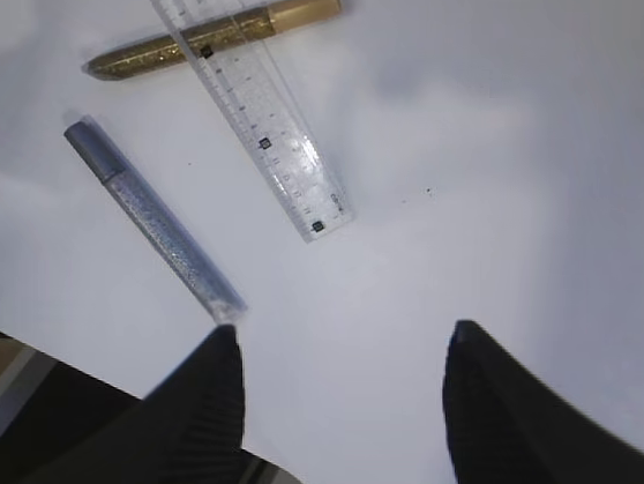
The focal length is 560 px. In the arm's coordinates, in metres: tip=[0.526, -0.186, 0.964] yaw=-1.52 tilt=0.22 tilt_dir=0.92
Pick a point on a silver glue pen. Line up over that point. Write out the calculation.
Silver glue pen: pixel (152, 217)
Where the gripper would land: (390, 176)
Error right in the picture ≈ -0.122 m
Error up in the picture ≈ -0.024 m
Picture right, in the arm's axes = (cos(yaw), sin(yaw)) = (cos(-1.52), sin(-1.52)) = (0.051, -0.999)
Picture up, in the arm's axes = (-sin(yaw), cos(yaw)) = (0.999, 0.051)
Move = error right × picture right + error up × picture up = -0.122 × (0.051, -0.999) + (-0.024) × (0.999, 0.051) = (-0.030, 0.121) m
Target = tip + move = (0.526, -0.186) + (-0.030, 0.121) = (0.496, -0.065) m
Length of the move = √((-0.030)² + 0.121²) = 0.125 m
Lined up already (within 0.02 m)? 0.125 ≥ 0.02, so no
